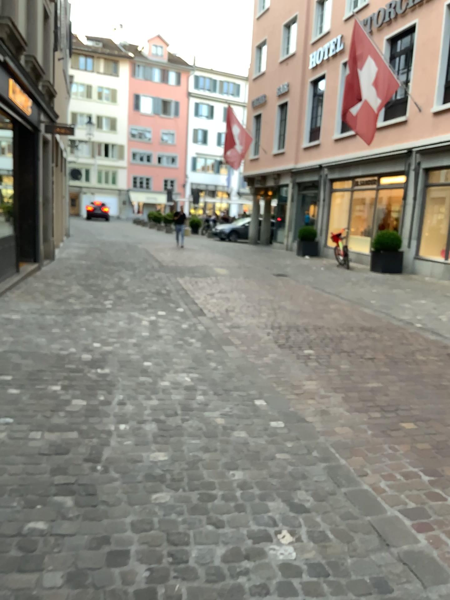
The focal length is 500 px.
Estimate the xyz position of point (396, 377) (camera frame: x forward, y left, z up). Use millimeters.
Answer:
(4410, -1504, -734)

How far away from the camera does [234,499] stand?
2.39m

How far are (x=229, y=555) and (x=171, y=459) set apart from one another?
828 mm

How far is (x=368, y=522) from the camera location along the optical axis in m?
2.30

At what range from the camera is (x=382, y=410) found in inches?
143

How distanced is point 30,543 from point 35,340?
3.14 m

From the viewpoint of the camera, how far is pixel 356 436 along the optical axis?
3.20 metres

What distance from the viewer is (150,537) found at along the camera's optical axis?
2.07m

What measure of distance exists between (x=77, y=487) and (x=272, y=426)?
1364mm

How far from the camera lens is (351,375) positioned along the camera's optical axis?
446 cm

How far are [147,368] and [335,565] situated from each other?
2611mm

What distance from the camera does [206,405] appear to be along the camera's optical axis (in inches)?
141

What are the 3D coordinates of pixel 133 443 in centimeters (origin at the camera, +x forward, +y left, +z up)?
(292, 52, -86)

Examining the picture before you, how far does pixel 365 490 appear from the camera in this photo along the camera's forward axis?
2562mm

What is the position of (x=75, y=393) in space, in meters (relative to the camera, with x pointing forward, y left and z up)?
(3.62, 1.07, -0.72)

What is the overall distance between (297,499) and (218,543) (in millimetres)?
542

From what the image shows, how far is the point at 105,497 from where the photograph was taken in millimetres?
2344
